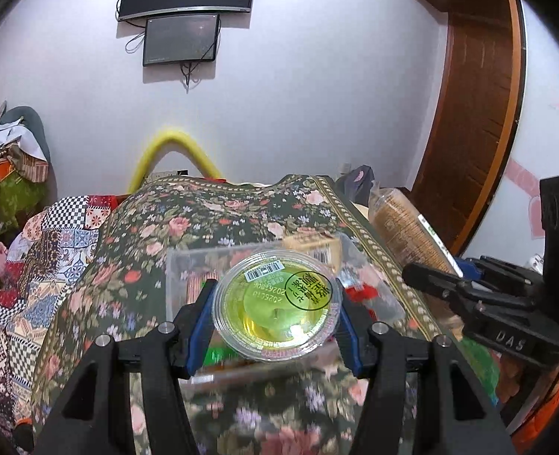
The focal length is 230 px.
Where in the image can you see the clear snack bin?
(185, 282)

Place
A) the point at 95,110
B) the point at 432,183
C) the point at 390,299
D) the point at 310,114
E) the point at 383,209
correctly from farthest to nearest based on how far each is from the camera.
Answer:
the point at 432,183 > the point at 310,114 > the point at 95,110 > the point at 390,299 > the point at 383,209

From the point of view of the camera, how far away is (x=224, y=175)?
4.722ft

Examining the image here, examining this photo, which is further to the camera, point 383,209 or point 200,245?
point 200,245

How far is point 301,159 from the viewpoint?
1569 mm

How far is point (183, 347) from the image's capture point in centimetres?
7.0

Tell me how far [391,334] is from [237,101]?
1377mm

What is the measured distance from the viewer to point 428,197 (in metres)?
1.828

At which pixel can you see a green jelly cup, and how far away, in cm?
(275, 310), 9.2 cm

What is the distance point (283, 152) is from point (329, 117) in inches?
16.34

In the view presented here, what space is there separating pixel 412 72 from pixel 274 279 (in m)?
2.117

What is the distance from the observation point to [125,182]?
3.902 ft

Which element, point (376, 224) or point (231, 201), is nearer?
point (376, 224)

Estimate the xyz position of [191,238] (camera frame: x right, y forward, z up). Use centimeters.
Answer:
(-15.3, 37.6, -1.9)

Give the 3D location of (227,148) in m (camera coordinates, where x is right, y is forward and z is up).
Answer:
(-0.321, 1.337, 0.489)

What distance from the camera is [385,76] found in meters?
1.317

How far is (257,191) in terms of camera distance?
690mm

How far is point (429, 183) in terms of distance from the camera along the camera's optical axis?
1.789 metres

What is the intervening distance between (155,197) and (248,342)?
52.5 centimetres

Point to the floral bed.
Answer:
(132, 245)
